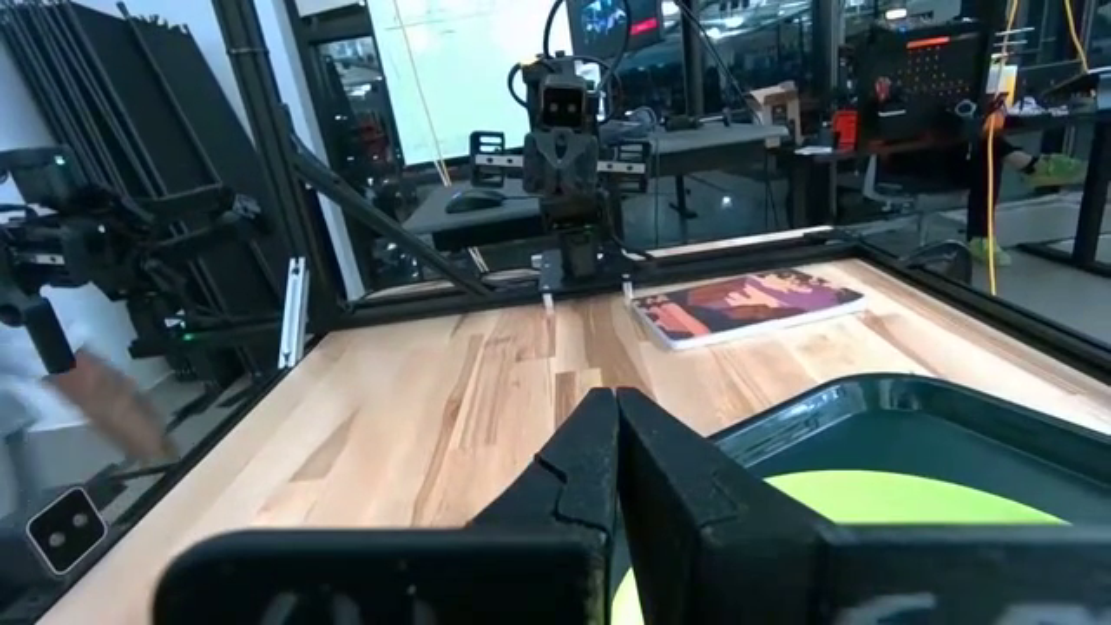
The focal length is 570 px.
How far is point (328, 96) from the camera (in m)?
3.553
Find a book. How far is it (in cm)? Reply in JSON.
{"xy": [757, 302], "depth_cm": 64.1}
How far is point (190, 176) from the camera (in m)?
2.954
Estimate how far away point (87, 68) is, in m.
2.580
